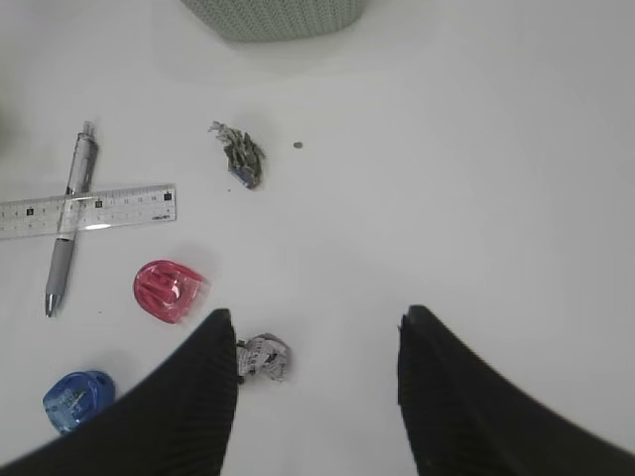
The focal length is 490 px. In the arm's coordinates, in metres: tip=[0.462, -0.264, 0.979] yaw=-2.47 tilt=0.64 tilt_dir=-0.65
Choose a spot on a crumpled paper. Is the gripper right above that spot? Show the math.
Crumpled paper: at (264, 355)
Where the gripper would land: (364, 317)
Gap right in the picture ≈ -0.058 m
Gap up in the picture ≈ -0.022 m
Picture right, in the arm's axes = (cos(yaw), sin(yaw)) = (cos(-2.47), sin(-2.47)) = (-0.783, -0.622)
Picture up, in the arm's axes = (-sin(yaw), cos(yaw)) = (0.622, -0.783)
Move = gap right * picture right + gap up * picture up = -0.058 * (-0.783, -0.622) + (-0.022) * (0.622, -0.783) = (0.032, 0.053) m
Goal = tip + move = (0.462, -0.264) + (0.032, 0.053) = (0.494, -0.211) m
Length of the move = sqrt(0.032^2 + 0.053^2) = 0.062 m
Lined up (within 0.02 m)? 0.062 >= 0.02, so no
